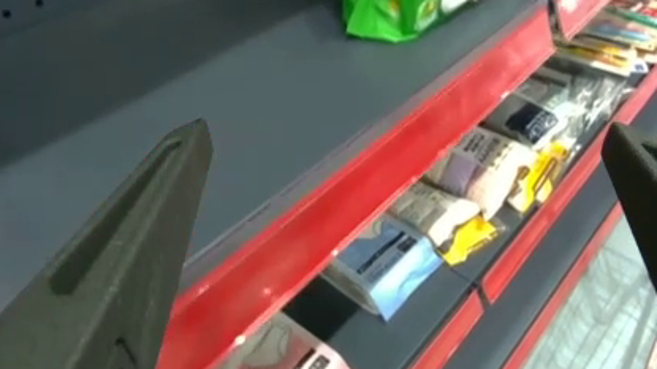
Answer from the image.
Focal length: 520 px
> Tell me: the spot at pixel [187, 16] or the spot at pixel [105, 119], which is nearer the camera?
spot at pixel [105, 119]
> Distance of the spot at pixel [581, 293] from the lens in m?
1.236
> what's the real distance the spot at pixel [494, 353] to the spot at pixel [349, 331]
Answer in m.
0.494
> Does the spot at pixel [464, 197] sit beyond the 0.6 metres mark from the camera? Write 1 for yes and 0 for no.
1
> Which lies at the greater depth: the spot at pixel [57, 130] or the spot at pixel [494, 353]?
spot at pixel [494, 353]
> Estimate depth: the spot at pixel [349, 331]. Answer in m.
0.679
